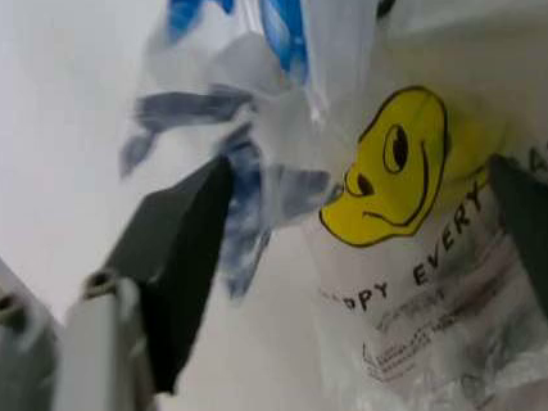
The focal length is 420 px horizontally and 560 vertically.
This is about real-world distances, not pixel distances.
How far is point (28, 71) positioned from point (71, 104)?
0.216 ft

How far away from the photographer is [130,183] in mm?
515

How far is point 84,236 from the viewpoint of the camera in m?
0.643

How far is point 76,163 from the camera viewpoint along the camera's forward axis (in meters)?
0.561

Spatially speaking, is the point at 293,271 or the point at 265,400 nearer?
the point at 293,271

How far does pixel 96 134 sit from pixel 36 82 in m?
0.093

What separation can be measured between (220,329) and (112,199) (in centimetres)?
18.6

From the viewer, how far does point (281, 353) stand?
0.512 m

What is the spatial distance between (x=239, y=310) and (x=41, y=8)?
33.0 centimetres

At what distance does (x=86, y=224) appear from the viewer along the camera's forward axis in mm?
622

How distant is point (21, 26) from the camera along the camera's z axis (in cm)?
49.0

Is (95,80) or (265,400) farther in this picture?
(265,400)

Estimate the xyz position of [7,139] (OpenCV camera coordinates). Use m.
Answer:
(-0.377, -0.072, 0.626)

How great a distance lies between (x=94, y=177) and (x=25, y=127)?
4.73 inches

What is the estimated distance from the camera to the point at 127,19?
0.399 m

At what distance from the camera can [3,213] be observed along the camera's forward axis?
29.64 inches

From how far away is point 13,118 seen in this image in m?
0.590

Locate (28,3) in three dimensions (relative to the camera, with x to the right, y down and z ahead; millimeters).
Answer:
(-262, -164, 464)

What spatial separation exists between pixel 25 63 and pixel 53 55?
0.192ft

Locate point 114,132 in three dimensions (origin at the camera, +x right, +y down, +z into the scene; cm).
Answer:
(-17.9, -6.3, 49.0)
